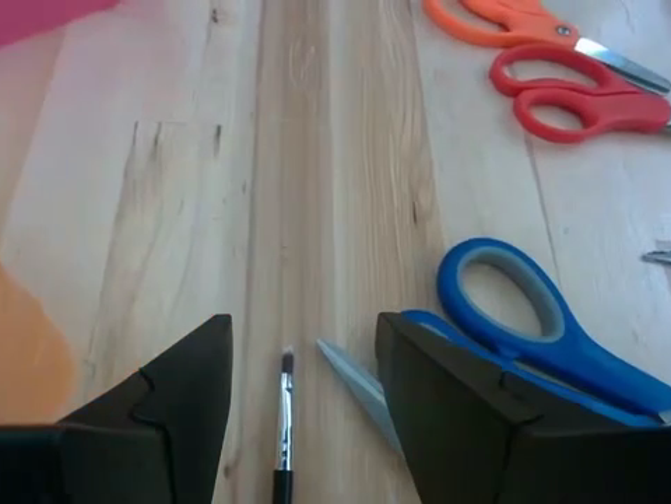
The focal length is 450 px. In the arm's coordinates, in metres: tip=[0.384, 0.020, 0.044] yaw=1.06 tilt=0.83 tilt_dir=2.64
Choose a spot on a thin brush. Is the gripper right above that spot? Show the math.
Thin brush: at (284, 434)
Spot straight below the gripper: (301, 382)
Offset right in the image ≈ -0.005 m
Offset up in the image ≈ -0.017 m
Image right, in the arm's axes = (cos(yaw), sin(yaw)) = (cos(1.06), sin(1.06)) = (0.489, 0.872)
Image up, in the arm's axes = (-sin(yaw), cos(yaw)) = (-0.872, 0.489)
Move = offset right × image right + offset up × image up = -0.005 × (0.489, 0.872) + (-0.017) × (-0.872, 0.489) = (0.012, -0.013) m
Target = tip + move = (0.384, 0.020) + (0.012, -0.013) = (0.396, 0.007) m
Distance to move = √(0.012² + (-0.013)²) = 0.018 m
Lined up (within 0.02 m)? 0.018 < 0.02, so yes
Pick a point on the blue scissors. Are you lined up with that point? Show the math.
Blue scissors: at (519, 329)
Spot straight below the gripper: (301, 382)
Offset right in the image ≈ 0.081 m
Offset up in the image ≈ 0.019 m
Image right, in the arm's axes = (cos(yaw), sin(yaw)) = (cos(1.06), sin(1.06)) = (0.489, 0.872)
Image up, in the arm's axes = (-sin(yaw), cos(yaw)) = (-0.872, 0.489)
Move = offset right × image right + offset up × image up = 0.081 × (0.489, 0.872) + 0.019 × (-0.872, 0.489) = (0.023, 0.080) m
Target = tip + move = (0.384, 0.020) + (0.023, 0.080) = (0.407, 0.100) m
Distance to move = √(0.023² + 0.080²) = 0.083 m
Lined up (within 0.02 m)? 0.083 ≥ 0.02, so no
